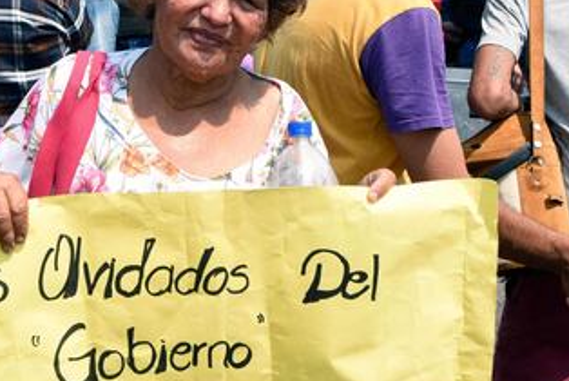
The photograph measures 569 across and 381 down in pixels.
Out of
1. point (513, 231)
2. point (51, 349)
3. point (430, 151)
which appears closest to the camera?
point (51, 349)

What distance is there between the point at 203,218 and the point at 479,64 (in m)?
1.35

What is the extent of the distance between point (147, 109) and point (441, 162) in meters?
0.63

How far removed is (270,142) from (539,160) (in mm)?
1056

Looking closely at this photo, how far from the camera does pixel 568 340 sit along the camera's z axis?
9.80 ft

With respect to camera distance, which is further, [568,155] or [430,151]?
[568,155]

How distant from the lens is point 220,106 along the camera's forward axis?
2.03 metres

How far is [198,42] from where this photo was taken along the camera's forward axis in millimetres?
1935

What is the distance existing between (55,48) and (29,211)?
2305 mm

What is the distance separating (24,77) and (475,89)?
5.58 feet

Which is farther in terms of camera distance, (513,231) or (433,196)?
(513,231)

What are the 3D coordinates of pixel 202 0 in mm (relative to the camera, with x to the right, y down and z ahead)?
(-141, -323, 1944)

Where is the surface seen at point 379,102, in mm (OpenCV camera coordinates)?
(191, -177, 2326)

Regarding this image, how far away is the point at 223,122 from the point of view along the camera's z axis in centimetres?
202

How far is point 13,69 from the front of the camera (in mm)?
3857

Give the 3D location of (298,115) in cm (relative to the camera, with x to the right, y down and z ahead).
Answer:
(2, -14, 207)

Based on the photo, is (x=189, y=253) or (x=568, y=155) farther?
(x=568, y=155)

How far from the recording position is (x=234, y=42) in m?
1.95

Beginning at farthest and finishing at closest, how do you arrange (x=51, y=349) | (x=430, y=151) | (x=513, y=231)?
(x=513, y=231) > (x=430, y=151) > (x=51, y=349)

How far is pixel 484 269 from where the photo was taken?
1.90m

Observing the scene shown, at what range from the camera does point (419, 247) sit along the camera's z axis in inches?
73.3

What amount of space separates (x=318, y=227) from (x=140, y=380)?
37 cm

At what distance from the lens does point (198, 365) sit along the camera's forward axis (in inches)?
71.1
